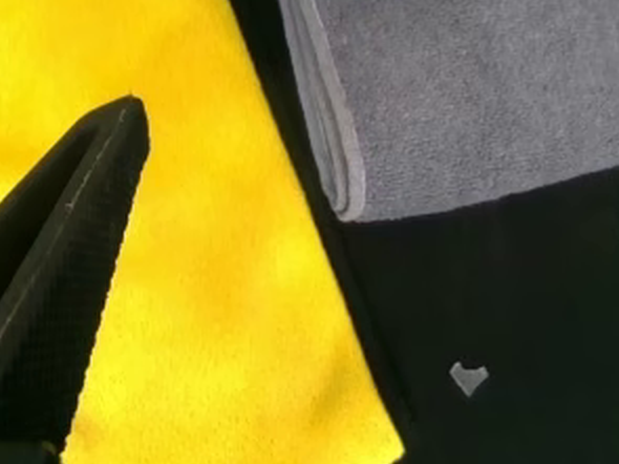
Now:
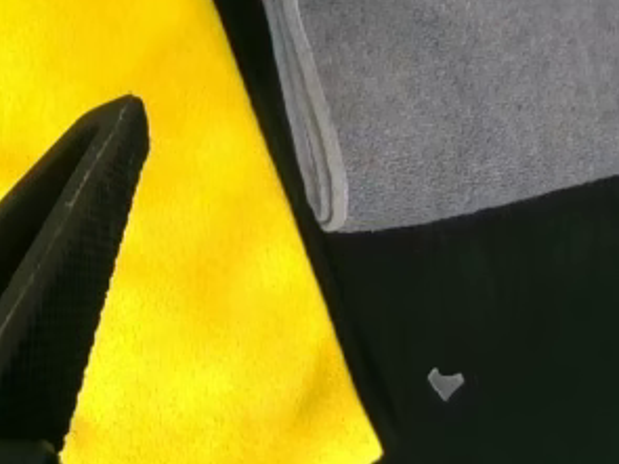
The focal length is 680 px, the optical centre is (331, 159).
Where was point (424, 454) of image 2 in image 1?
[447, 452]
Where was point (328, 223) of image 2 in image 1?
[345, 213]
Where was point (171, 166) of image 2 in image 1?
[178, 156]
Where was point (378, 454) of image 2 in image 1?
[400, 453]
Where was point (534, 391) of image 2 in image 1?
[561, 384]
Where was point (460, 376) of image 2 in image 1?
[484, 370]
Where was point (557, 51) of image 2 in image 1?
[584, 27]
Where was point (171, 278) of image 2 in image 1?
[180, 272]
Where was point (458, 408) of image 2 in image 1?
[481, 403]
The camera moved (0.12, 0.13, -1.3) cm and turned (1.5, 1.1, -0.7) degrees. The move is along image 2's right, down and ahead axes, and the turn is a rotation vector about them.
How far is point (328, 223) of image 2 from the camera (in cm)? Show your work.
Same point in image 1: (345, 213)
Lens distortion: small
With the camera's turn undone = (345, 213) rotated by (-1.5, -1.1, 0.7) degrees = (331, 231)
Disparity in y = 231 - 223 = 8 px, too small to triangulate
Depth: about 24.7 cm
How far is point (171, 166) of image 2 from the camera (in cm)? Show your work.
Same point in image 1: (178, 156)
Lens distortion: small
With the camera's turn undone = (178, 156) rotated by (-1.5, -1.1, 0.7) degrees = (164, 172)
Disparity in x = 164 - 171 = -7 px, too small to triangulate
Depth: about 23.5 cm
